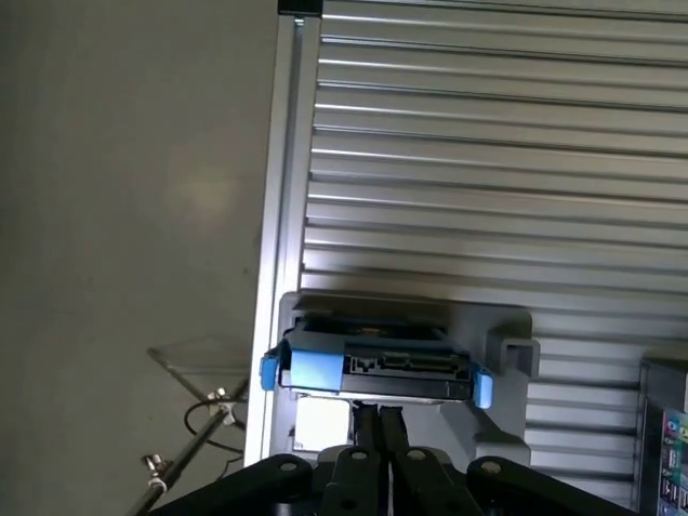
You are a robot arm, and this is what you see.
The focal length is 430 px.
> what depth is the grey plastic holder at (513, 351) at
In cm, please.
35.5 centimetres
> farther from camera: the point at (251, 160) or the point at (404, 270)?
the point at (251, 160)
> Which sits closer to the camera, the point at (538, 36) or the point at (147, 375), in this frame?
the point at (538, 36)
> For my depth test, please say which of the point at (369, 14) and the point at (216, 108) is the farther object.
the point at (216, 108)
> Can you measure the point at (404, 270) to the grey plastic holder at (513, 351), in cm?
11.3 centimetres
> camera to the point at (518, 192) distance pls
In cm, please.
37.3 centimetres
